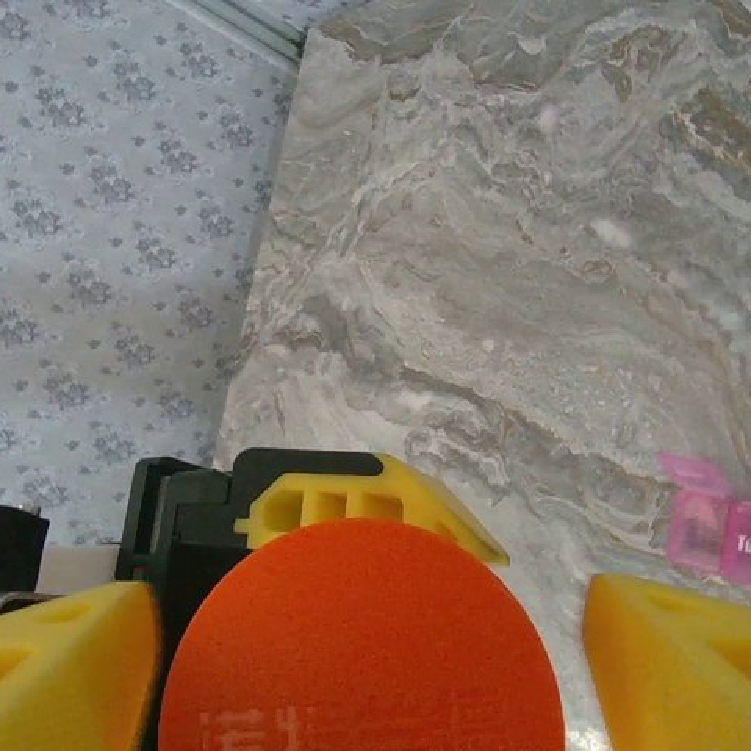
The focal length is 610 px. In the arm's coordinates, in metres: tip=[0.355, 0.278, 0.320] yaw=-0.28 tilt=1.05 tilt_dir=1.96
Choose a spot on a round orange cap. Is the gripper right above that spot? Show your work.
Round orange cap: at (360, 642)
Spot straight below the gripper: (368, 607)
Offset right in the picture ≈ 0.008 m
Offset up in the picture ≈ -0.004 m
Picture right, in the arm's axes = (cos(yaw), sin(yaw)) = (cos(-0.28), sin(-0.28)) = (0.961, -0.276)
Picture up, in the arm's axes = (-sin(yaw), cos(yaw)) = (0.276, 0.961)
Move = offset right × picture right + offset up × picture up = 0.008 × (0.961, -0.276) + (-0.004) × (0.276, 0.961) = (0.007, -0.006) m
Goal = tip + move = (0.355, 0.278) + (0.007, -0.006) = (0.362, 0.272) m
Length of the move = √(0.007² + (-0.006)²) = 0.009 m
Lined up (within 0.02 m)? 0.009 < 0.02, so yes
